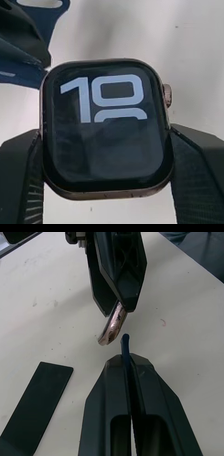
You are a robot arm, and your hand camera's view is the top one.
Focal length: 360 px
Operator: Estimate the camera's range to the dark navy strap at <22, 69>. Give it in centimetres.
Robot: 11.6 cm
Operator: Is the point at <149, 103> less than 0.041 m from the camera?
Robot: no
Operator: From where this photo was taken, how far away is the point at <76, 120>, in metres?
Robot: 0.097 m
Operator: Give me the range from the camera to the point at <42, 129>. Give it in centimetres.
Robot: 9.7 cm
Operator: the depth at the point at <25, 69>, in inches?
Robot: 4.6 in
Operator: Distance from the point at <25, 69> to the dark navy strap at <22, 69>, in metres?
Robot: 0.001 m
